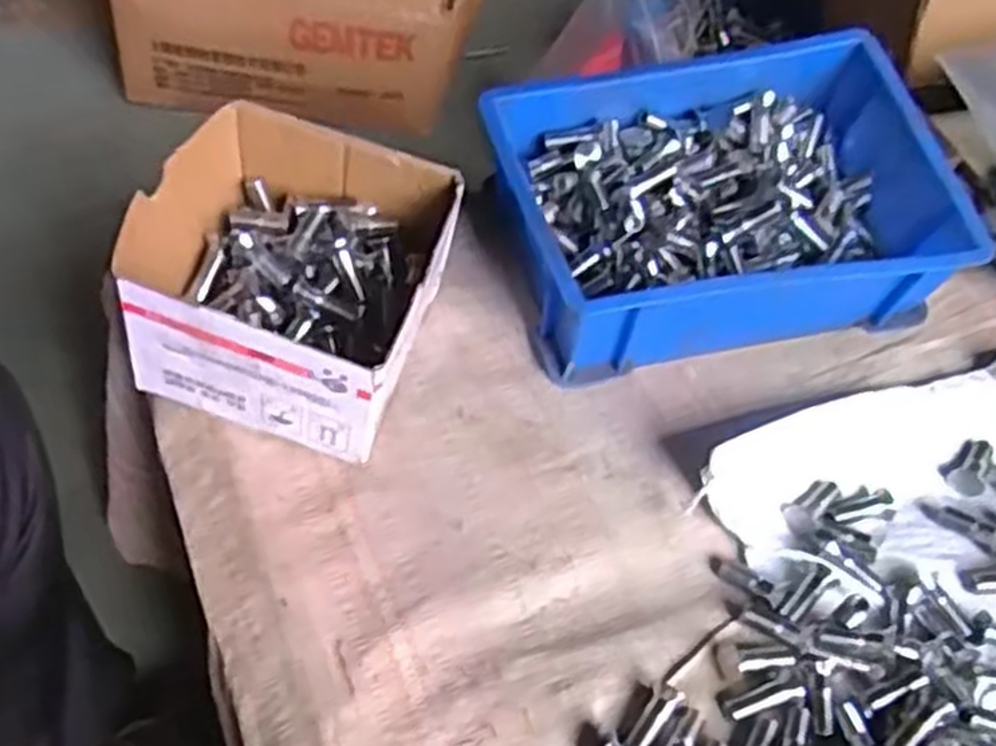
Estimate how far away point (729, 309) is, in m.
0.528
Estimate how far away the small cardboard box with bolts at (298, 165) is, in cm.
50.7
